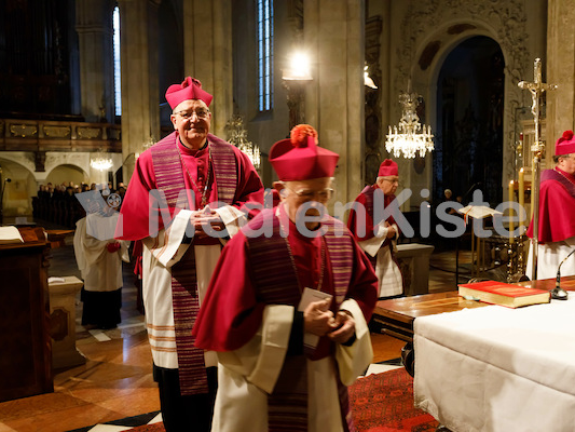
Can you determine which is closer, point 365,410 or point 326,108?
point 365,410

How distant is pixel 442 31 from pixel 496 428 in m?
13.9

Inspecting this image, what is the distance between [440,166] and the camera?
57.3 feet

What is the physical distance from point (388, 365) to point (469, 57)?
15.7 m

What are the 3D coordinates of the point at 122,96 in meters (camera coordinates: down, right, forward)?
(-3.71, -5.13, 17.51)

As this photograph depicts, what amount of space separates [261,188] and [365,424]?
5.18ft

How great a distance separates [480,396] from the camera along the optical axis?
2.36 meters

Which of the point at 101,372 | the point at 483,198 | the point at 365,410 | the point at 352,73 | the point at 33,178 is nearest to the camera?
the point at 365,410

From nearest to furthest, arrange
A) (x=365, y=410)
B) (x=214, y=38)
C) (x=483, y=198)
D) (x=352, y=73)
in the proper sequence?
1. (x=365, y=410)
2. (x=352, y=73)
3. (x=214, y=38)
4. (x=483, y=198)

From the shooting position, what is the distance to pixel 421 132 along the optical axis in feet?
52.1

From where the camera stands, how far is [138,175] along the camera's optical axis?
10.1 ft

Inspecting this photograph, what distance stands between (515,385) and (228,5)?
444 inches

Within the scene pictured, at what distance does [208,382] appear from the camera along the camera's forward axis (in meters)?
2.87

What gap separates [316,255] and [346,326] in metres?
0.29

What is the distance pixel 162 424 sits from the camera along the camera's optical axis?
359cm

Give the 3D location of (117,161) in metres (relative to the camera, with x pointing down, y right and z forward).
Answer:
(-2.31, -7.22, 23.84)

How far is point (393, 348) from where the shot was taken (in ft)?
17.3

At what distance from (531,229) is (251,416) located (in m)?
3.88

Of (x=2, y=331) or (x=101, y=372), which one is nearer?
(x=2, y=331)

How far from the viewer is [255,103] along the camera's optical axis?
22.2 meters

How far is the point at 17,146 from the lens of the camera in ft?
71.2

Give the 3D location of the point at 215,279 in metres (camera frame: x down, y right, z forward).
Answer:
(0.23, -0.26, 2.03)

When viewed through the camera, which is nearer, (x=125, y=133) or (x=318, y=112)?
(x=318, y=112)
